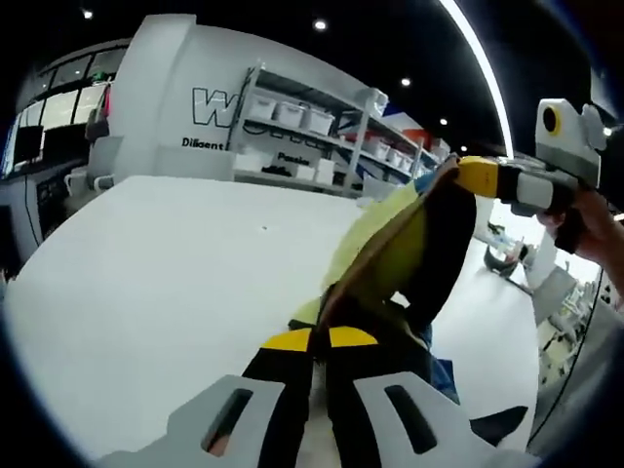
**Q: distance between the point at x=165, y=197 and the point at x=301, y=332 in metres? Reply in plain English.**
About 0.482 m, straight-line.

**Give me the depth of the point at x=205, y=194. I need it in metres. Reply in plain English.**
About 0.463 m from the camera.

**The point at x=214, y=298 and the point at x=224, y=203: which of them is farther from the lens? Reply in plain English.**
The point at x=224, y=203.

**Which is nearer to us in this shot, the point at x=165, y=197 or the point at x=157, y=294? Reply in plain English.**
The nearer one is the point at x=157, y=294.

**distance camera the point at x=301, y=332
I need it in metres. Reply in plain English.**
Close to 0.099 m.

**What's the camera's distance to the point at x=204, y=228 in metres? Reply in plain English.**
It's about 0.298 m away.

